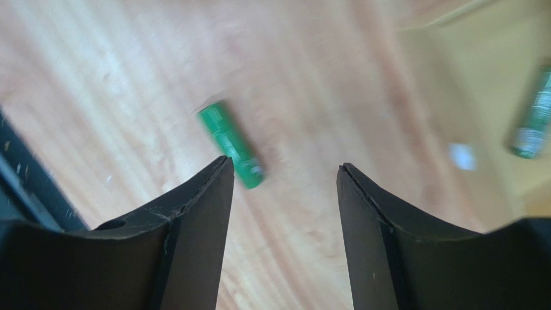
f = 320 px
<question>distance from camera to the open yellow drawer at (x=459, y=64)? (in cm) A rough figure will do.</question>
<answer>24 centimeters, roughly.</answer>
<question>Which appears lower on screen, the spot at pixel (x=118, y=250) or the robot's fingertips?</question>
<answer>In the 2D image, the spot at pixel (x=118, y=250) appears lower than the robot's fingertips.</answer>
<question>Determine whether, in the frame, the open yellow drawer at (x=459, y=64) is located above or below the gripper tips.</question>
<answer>In the frame, the open yellow drawer at (x=459, y=64) is above the gripper tips.</answer>
